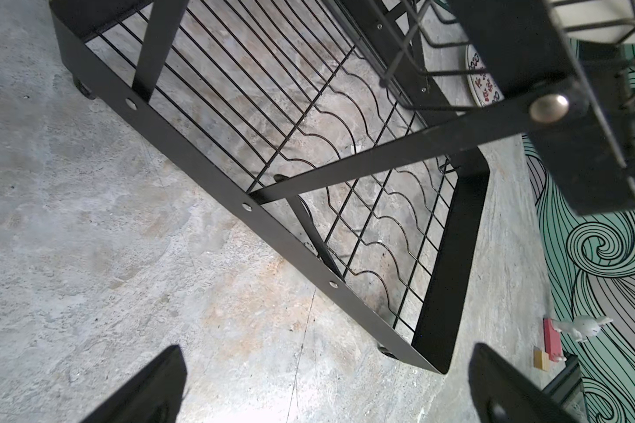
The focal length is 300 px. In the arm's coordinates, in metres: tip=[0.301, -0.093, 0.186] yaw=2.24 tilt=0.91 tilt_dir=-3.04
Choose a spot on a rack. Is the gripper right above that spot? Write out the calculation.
Rack: pixel (276, 122)
Going straight down, the gripper lands at: (197, 307)
Offset right in the image ≈ 0.058 m
Offset up in the image ≈ 0.164 m
Image right, in the arm's axes = (cos(yaw), sin(yaw)) = (cos(2.24), sin(2.24)) = (-0.620, 0.784)
Image up, in the arm's axes = (-sin(yaw), cos(yaw)) = (-0.784, -0.620)
Move = offset right × image right + offset up × image up = 0.058 × (-0.620, 0.784) + 0.164 × (-0.784, -0.620) = (-0.165, -0.056) m
Target = tip + move = (0.301, -0.093) + (-0.165, -0.056) = (0.136, -0.149) m
Distance to move = √((-0.165)² + (-0.056)²) = 0.174 m
Lined up (within 0.02 m)? 0.174 ≥ 0.02, so no
